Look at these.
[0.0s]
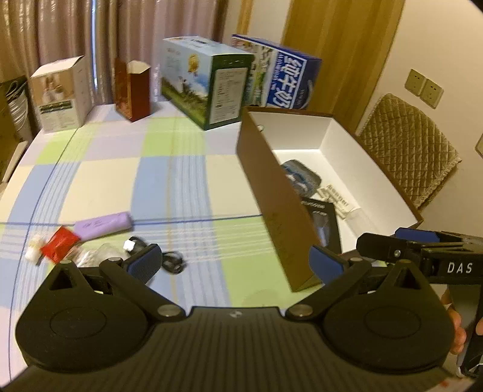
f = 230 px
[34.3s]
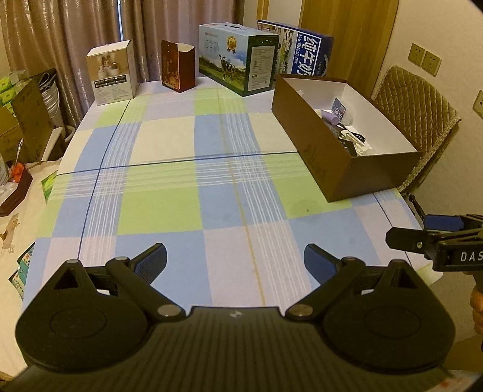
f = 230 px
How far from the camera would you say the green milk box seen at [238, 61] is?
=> It's roughly 58.9 centimetres from the lens.
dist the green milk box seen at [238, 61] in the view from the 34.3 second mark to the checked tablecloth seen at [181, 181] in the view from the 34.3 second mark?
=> Looks like 41.9 centimetres.
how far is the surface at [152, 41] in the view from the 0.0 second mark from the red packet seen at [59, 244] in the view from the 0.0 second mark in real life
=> Somewhere around 127.6 centimetres.
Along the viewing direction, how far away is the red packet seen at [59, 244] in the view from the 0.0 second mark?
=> Roughly 26.6 centimetres from the viewpoint.
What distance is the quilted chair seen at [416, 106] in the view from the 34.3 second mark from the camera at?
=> 65.5 centimetres, roughly.
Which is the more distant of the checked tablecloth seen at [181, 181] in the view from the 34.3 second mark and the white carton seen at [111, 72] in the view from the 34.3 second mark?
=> My answer is the white carton.
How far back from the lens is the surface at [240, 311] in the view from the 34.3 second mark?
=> Roughly 6.1 centimetres from the viewpoint.
